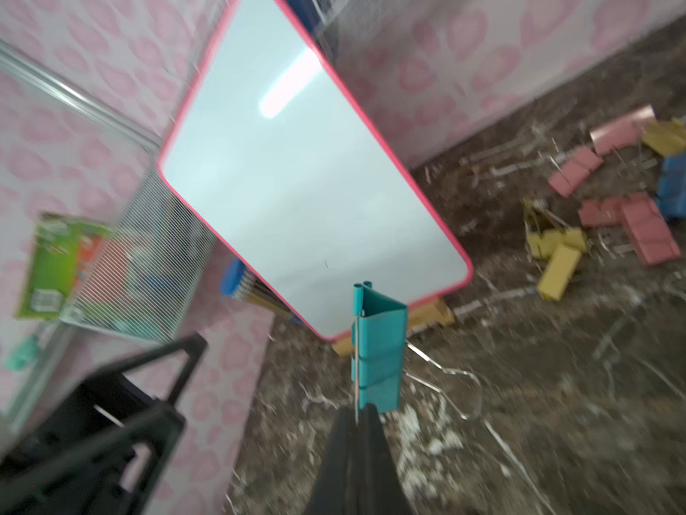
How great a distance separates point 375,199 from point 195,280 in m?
0.490

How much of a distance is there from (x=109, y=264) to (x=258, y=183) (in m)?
0.405

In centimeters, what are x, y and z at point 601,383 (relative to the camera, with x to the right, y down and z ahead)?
(22.9, 10.3, 24.8)

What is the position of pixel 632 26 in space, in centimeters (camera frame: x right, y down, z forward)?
(36.5, -27.2, 35.3)

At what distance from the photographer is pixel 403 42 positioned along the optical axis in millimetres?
436

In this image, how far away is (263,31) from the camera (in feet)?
0.851

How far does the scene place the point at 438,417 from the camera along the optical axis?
347 mm

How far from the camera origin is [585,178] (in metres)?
0.320

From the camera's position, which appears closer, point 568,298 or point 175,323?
point 568,298

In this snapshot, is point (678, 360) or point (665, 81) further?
point (665, 81)

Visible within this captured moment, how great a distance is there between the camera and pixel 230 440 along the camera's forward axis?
27.86 inches

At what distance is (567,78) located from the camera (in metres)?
0.386

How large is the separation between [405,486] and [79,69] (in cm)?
89.4

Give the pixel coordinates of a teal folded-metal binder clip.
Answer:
[378, 348]

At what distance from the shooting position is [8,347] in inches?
20.12

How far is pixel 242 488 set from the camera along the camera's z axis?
0.601 m

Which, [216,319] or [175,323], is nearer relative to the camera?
[175,323]

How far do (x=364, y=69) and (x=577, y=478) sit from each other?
552mm
